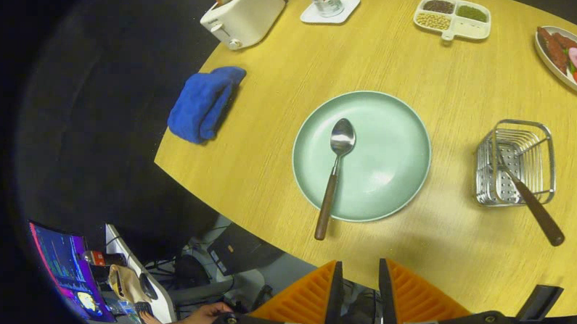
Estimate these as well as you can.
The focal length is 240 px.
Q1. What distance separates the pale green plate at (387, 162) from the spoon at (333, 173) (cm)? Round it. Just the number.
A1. 8

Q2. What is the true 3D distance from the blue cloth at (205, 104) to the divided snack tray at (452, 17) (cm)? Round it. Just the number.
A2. 56

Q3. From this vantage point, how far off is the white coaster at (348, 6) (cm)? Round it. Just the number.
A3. 46

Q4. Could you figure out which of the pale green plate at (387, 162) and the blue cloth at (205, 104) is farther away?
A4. blue cloth

